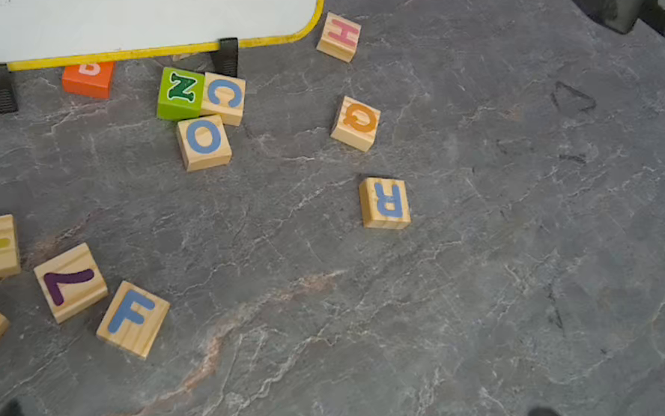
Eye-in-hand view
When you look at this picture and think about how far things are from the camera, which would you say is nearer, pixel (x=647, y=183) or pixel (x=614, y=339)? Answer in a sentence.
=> Pixel (x=614, y=339) is nearer.
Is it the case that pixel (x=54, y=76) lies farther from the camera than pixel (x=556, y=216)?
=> no
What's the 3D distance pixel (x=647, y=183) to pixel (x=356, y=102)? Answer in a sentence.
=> The distance is about 0.276 m.
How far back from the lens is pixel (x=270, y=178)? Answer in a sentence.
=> I'd say 0.349 m.
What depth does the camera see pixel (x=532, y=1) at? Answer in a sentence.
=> Its depth is about 0.536 m.
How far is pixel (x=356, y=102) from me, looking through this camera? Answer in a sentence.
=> That's 0.384 m.
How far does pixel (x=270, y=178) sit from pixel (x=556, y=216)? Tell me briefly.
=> Looks like 0.232 m.
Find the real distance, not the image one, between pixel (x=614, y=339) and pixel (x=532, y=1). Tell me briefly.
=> approx 0.313 m
